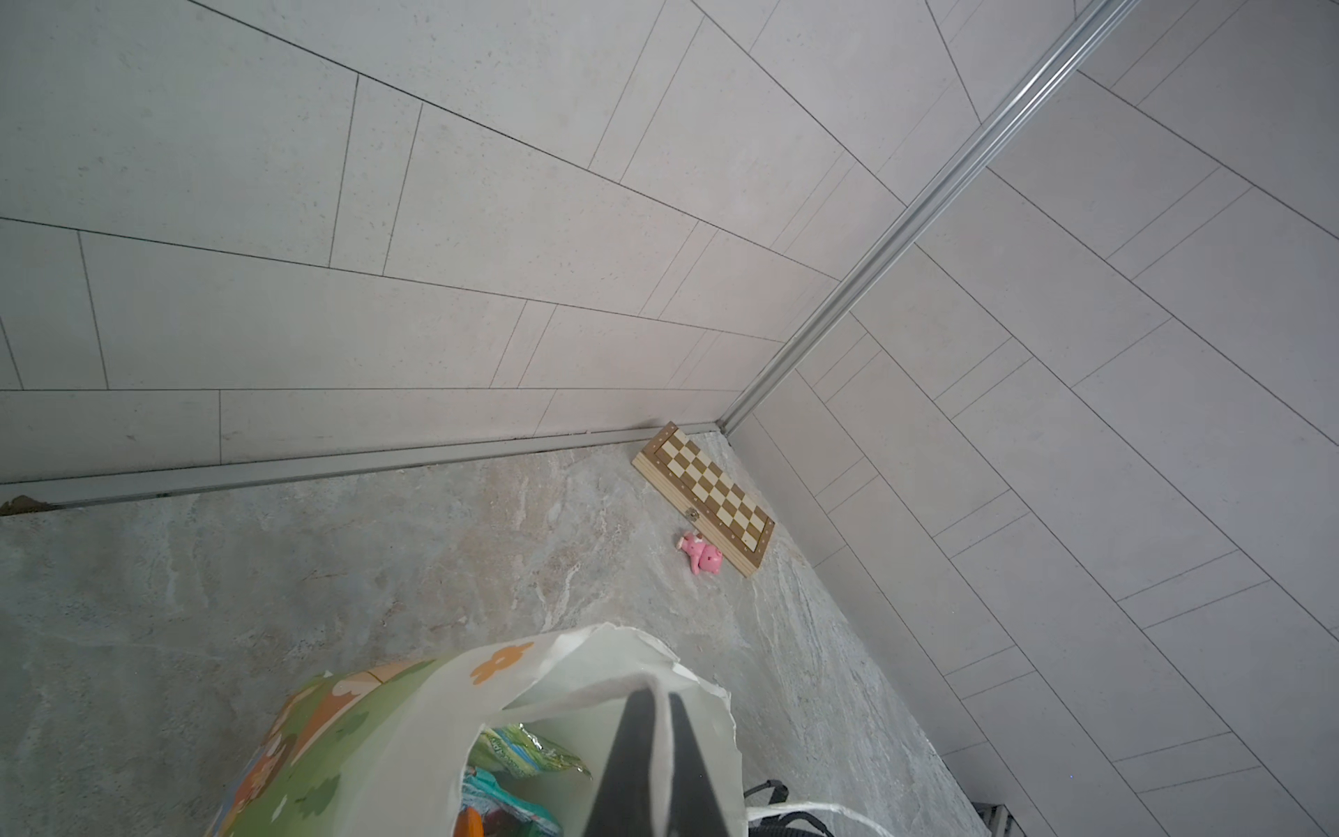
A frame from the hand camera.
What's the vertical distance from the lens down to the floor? 17.5 in
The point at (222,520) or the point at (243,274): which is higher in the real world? the point at (243,274)
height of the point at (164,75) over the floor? 11.3 in
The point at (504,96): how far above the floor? 13.6 in
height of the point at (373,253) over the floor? 8.3 in
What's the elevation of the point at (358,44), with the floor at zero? 13.3 in
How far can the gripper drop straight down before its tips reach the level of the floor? 14.1 in
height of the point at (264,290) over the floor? 6.6 in
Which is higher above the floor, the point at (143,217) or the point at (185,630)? the point at (143,217)
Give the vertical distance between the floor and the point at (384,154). 11.2 in
